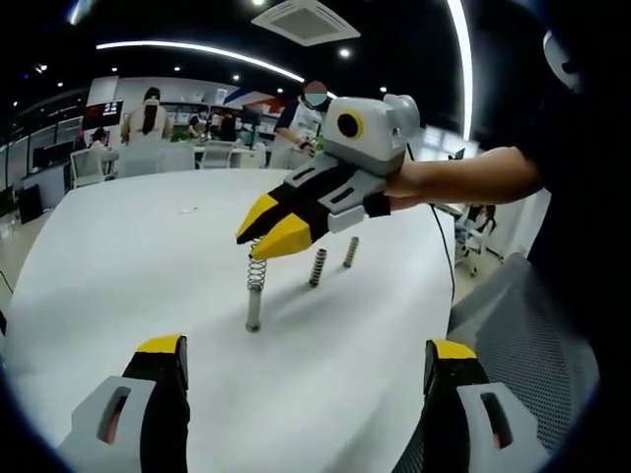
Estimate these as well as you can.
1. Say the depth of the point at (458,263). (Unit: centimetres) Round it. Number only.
276
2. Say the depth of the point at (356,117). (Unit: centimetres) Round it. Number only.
15
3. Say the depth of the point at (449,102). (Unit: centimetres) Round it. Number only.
269
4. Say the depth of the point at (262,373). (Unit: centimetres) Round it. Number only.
16
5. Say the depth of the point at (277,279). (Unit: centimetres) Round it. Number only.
30
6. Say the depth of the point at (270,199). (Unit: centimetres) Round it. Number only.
18
